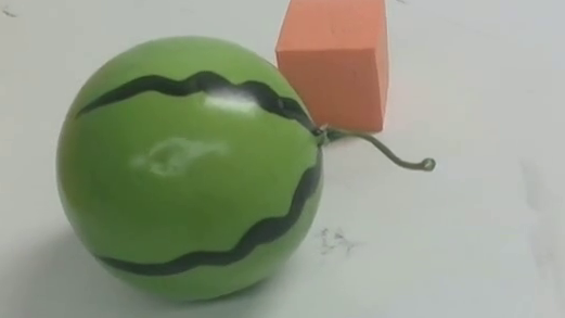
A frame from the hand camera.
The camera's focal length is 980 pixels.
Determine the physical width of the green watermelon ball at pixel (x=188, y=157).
The green watermelon ball at pixel (x=188, y=157): about 7.3 centimetres.
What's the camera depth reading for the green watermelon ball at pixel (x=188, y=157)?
25.3 centimetres.
